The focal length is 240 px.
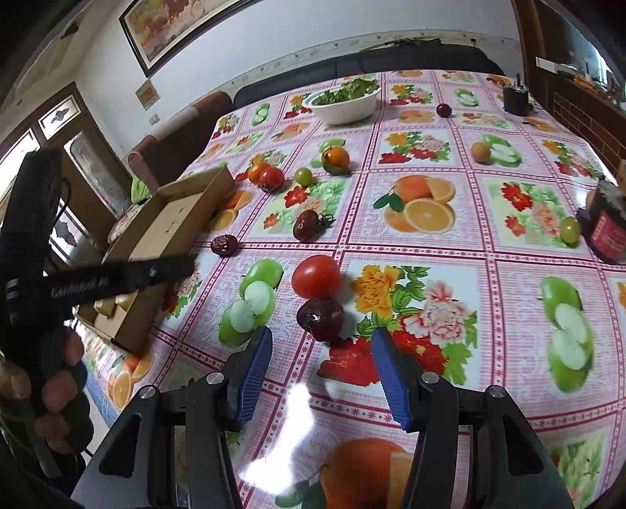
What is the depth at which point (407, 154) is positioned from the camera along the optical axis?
0.265 metres

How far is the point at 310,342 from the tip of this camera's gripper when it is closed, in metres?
0.029

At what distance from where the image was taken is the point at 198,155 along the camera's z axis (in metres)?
1.382

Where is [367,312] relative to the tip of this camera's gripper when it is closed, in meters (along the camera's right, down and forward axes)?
(0.031, -0.008, 0.027)

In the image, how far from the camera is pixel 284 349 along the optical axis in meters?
0.157

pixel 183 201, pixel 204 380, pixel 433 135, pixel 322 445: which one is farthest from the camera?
pixel 183 201

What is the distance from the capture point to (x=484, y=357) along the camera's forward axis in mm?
109

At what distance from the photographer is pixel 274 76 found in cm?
131.6

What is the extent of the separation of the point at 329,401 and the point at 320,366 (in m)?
0.024

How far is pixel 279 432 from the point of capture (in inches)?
4.68

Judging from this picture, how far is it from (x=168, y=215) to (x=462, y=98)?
0.628 m

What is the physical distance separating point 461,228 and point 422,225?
0.034 meters

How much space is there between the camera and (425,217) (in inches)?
7.56

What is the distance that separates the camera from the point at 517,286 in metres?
0.127

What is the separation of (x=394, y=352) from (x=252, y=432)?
0.104 meters

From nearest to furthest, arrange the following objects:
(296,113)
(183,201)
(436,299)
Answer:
(436,299)
(183,201)
(296,113)

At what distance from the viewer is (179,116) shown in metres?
1.185

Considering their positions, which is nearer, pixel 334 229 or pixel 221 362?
pixel 221 362

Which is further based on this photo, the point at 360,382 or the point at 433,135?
the point at 433,135

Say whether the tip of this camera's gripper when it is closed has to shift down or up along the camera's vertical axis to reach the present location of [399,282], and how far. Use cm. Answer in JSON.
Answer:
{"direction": "up", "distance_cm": 2.7}

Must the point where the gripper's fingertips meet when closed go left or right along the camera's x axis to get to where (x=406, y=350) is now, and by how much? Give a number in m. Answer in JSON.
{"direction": "right", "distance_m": 0.051}

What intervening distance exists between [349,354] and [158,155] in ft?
5.116

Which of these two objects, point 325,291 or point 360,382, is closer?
point 360,382

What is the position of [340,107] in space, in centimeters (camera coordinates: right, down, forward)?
(3.4, -26.2, 32.5)

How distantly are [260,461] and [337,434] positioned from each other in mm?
51

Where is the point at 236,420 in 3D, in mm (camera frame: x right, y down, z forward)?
(-26, 47, 62)

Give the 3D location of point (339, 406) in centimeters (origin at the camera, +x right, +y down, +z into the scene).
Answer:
(1.2, 7.8, 12.2)
